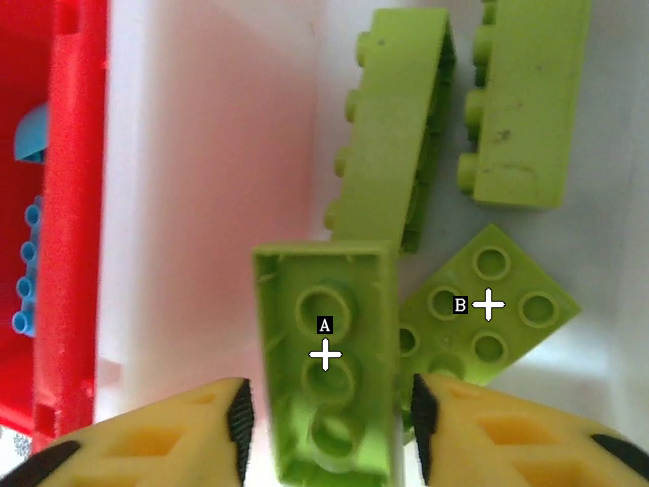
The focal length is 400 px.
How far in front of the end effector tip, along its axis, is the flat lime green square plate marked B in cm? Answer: 1.9 cm
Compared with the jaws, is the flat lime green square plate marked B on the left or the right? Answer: right
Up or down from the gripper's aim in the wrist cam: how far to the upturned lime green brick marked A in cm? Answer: 1.1 cm up
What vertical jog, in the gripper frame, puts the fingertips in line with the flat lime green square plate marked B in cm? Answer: 1.2 cm up
